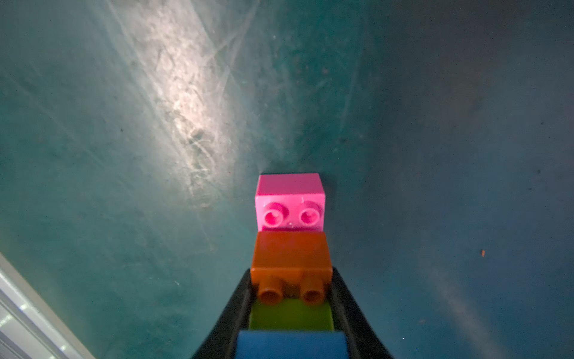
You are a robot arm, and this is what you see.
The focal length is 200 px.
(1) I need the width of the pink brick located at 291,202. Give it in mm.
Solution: 31 mm
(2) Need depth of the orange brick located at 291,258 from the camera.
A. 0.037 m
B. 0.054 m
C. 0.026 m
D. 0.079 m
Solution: D
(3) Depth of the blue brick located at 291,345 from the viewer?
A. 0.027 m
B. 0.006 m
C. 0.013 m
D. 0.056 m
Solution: D
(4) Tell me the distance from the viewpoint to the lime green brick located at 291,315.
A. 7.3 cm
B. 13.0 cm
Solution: A
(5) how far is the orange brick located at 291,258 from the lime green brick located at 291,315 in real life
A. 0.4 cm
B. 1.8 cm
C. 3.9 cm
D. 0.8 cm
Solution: B
